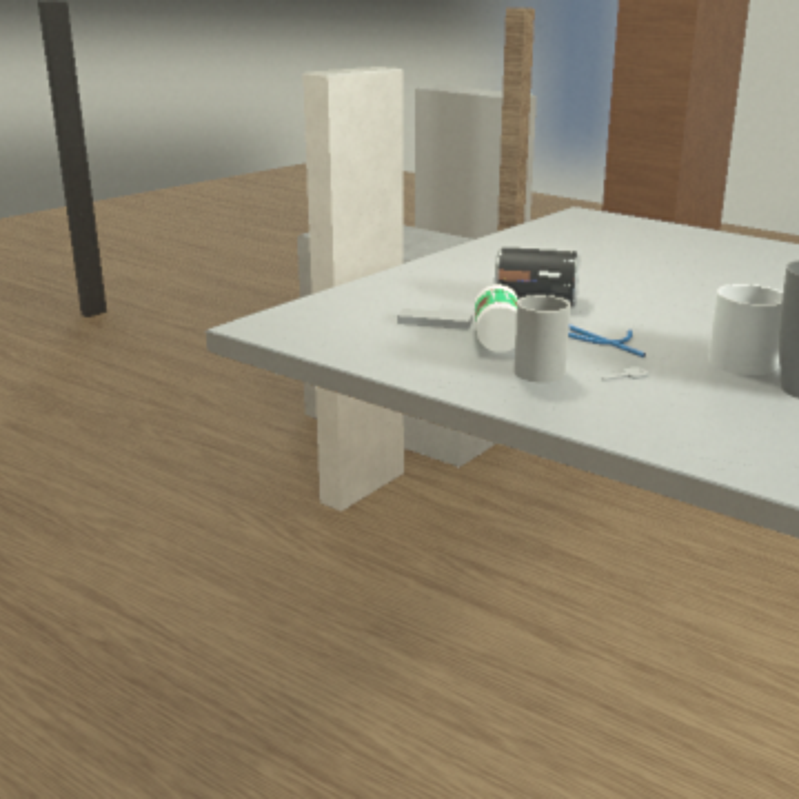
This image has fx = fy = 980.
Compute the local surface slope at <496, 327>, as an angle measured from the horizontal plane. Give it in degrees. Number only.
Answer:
90
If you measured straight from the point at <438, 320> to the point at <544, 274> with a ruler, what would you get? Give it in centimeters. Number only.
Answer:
16.0
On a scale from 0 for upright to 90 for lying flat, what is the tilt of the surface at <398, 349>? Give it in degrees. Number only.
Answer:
90
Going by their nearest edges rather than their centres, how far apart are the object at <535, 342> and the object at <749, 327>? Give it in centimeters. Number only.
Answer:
17.6
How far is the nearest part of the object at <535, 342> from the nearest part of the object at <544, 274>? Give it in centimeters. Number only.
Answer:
18.6
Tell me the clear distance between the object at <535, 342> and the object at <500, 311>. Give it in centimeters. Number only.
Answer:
3.6
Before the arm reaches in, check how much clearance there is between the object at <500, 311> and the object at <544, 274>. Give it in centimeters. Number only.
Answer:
3.5
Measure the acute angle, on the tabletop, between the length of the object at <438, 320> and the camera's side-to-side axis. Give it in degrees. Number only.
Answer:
14
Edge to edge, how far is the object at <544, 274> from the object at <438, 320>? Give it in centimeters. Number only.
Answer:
6.7
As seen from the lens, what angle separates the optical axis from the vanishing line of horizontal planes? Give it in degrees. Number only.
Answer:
23
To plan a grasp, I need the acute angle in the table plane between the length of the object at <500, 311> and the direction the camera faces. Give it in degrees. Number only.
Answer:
2
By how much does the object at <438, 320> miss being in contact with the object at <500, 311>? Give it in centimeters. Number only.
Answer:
0.9
